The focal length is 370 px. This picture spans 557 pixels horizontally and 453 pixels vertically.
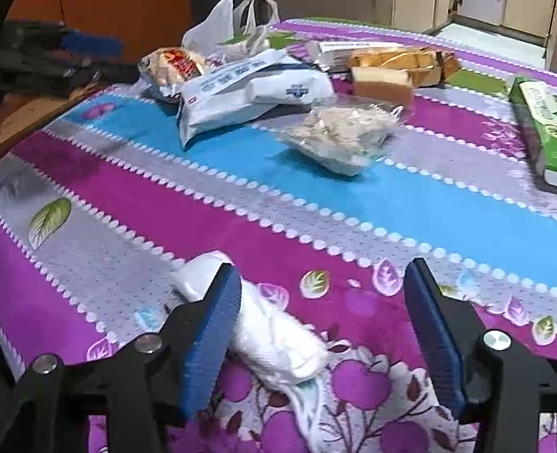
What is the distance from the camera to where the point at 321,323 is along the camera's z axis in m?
0.163

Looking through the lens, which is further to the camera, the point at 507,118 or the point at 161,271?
the point at 507,118

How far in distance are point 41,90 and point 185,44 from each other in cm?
70.4

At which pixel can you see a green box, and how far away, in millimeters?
(547, 134), 216 millimeters

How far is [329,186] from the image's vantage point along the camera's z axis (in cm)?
23.1

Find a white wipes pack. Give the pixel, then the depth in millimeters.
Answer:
(255,91), 276 millimeters

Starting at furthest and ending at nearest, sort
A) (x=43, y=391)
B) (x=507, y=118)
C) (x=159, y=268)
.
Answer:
(x=507, y=118) > (x=159, y=268) > (x=43, y=391)

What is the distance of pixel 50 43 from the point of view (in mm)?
259

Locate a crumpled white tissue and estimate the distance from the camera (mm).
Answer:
[273, 338], 138 mm

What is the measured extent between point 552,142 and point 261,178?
21.3 cm

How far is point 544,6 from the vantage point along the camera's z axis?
191.5cm

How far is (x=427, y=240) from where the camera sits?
19.1cm

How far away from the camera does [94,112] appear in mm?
344

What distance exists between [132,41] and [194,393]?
1.141 meters

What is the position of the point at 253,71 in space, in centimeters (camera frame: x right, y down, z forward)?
(-2.2, -12.2, 27.5)

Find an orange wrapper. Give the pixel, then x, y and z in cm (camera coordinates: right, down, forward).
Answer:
[405,64], at (11.9, -15.2, 30.9)

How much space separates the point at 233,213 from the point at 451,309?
0.154 m

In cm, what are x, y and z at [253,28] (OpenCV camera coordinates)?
(-7.1, -47.6, 80.1)

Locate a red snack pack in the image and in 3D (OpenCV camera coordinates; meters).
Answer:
(173, 67), at (-0.103, -0.146, 0.316)

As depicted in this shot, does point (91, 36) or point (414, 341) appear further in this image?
point (91, 36)

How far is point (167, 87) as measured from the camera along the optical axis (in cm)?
31.5

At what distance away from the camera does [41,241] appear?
21.3cm
